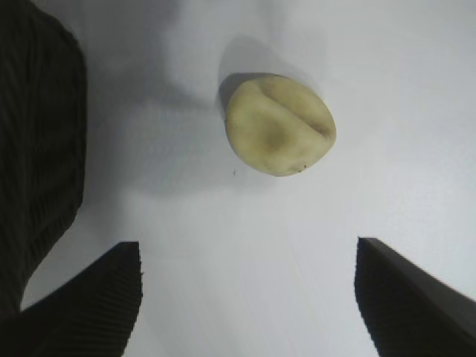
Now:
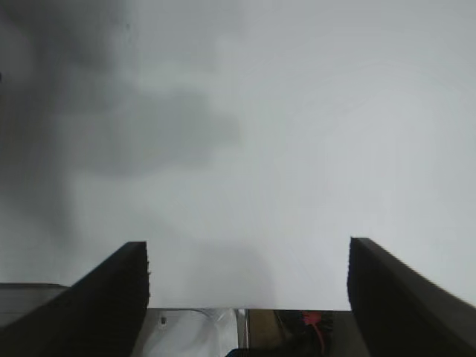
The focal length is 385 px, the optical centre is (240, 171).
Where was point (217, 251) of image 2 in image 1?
out of view
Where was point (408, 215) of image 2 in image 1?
out of view
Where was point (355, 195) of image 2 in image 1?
out of view
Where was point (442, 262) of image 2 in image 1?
out of view
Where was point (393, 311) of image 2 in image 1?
on the gripper
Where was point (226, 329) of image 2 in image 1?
out of view
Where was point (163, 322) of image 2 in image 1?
out of view
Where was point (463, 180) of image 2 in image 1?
out of view
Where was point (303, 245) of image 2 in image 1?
out of view
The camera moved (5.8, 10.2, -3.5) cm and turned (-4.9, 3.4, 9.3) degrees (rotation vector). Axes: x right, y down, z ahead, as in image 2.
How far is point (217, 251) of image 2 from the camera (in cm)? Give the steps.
Same point in image 1: out of view, so can't triangulate
Depth ~ 32.8 cm
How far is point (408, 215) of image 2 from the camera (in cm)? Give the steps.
Same point in image 1: out of view, so can't triangulate
Depth ~ 31.7 cm
